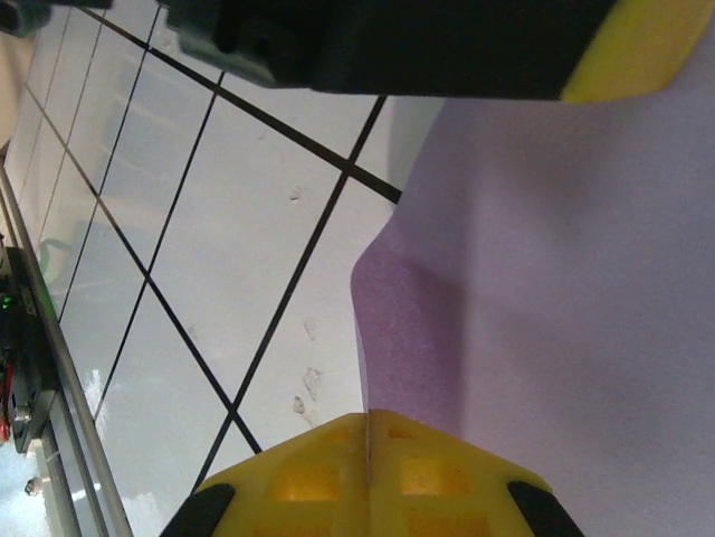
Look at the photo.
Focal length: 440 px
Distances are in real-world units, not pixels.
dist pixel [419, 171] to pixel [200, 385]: 12.8 centimeters.
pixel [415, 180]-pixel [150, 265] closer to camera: Pixel [415, 180].
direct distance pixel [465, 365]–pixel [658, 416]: 3.9 centimeters.
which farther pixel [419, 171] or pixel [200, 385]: Pixel [200, 385].
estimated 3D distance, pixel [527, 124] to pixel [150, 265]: 19.5 centimeters.
